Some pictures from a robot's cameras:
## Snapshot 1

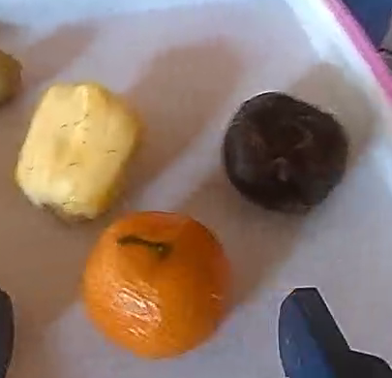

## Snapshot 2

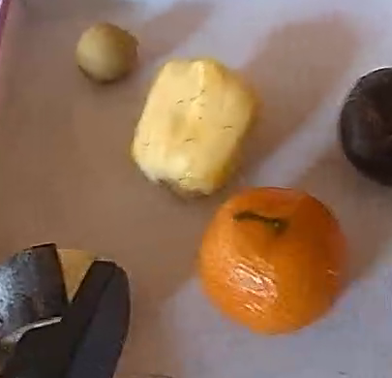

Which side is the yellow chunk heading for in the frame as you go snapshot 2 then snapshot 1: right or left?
Left.
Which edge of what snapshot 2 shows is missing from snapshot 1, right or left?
Left.
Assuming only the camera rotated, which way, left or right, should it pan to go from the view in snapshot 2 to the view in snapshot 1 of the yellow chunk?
Right.
